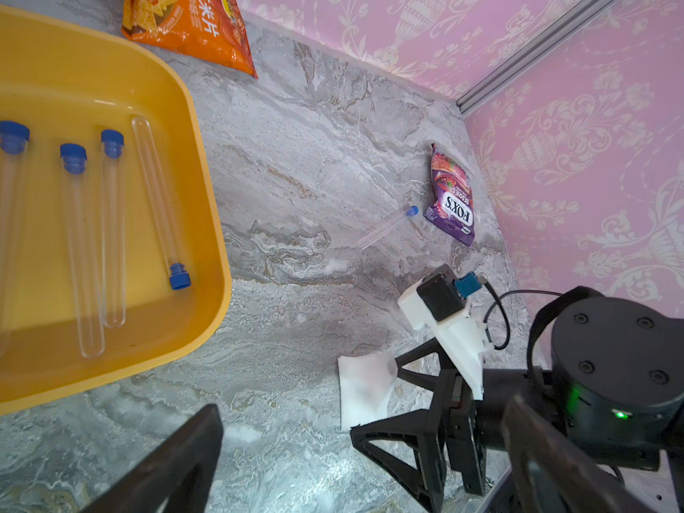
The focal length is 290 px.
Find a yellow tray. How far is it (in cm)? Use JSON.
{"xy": [58, 77], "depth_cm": 23.6}
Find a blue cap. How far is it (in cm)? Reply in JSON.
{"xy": [181, 278], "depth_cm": 25.2}
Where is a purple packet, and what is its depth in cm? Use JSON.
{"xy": [449, 212], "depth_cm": 54.1}
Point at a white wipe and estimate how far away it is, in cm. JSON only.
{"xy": [366, 372], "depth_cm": 36.2}
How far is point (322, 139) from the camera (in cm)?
43.1
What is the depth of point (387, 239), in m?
0.455
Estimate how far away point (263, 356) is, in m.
0.293
